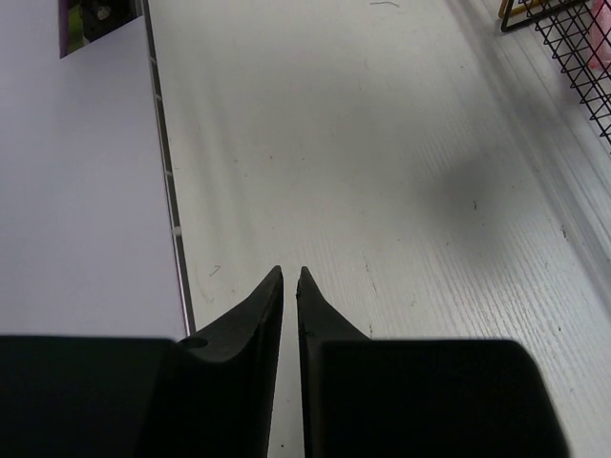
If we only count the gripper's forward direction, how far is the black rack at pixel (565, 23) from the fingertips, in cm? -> 23.8 centimeters.
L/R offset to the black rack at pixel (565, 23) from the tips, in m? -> Right 0.213 meters.
